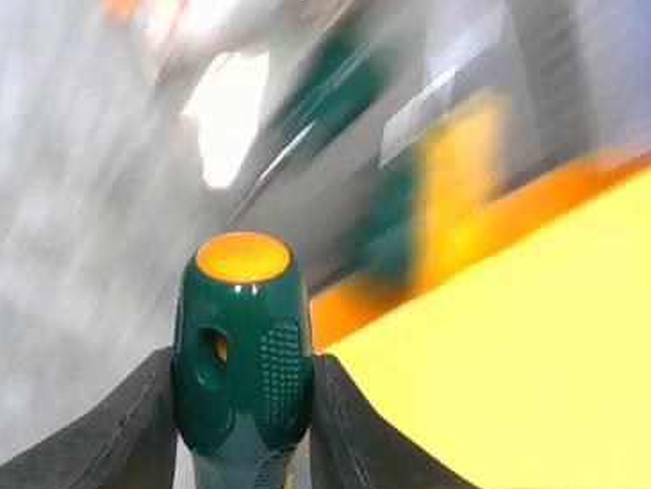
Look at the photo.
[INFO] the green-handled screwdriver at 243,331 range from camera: 0.120 m.
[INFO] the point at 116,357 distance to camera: 0.352 m.
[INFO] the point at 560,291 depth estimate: 0.265 m.
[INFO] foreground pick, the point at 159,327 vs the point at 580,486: The point at 580,486.
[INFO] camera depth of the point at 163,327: 0.360 m.
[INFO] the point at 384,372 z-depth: 0.242 m.
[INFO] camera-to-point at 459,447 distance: 0.253 m.
